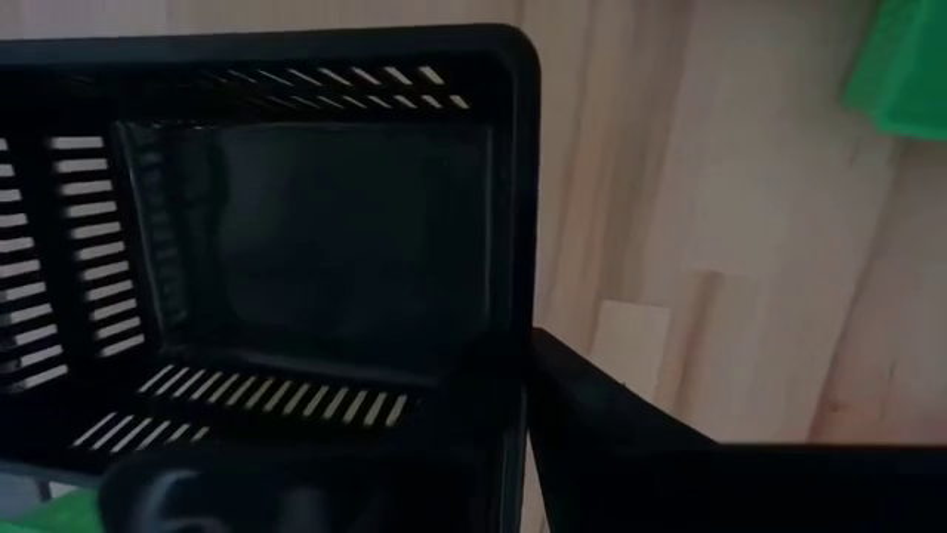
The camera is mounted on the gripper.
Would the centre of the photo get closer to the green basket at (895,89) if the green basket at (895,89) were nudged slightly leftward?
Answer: yes
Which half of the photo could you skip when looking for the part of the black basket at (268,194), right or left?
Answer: right
